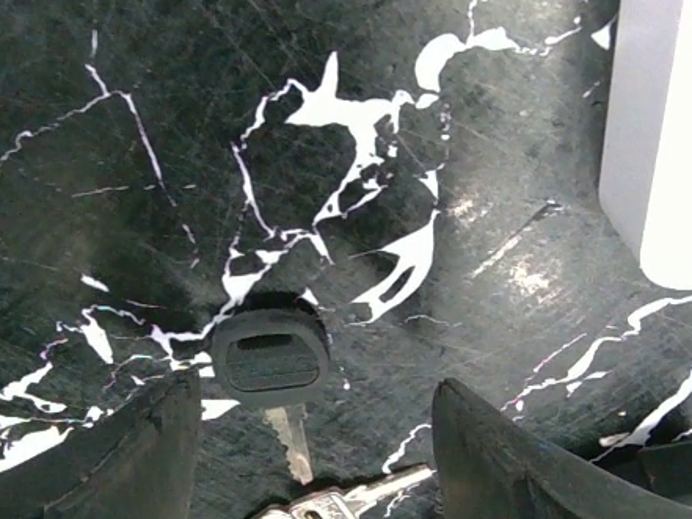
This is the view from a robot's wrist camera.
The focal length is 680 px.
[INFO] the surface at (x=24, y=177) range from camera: 128 millimeters
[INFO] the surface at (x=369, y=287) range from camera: 148 millimeters
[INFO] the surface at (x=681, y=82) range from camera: 101 millimeters
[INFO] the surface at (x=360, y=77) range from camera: 121 millimeters
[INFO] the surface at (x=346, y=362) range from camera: 161 millimeters
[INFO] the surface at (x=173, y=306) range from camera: 148 millimeters
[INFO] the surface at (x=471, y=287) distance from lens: 150 millimeters
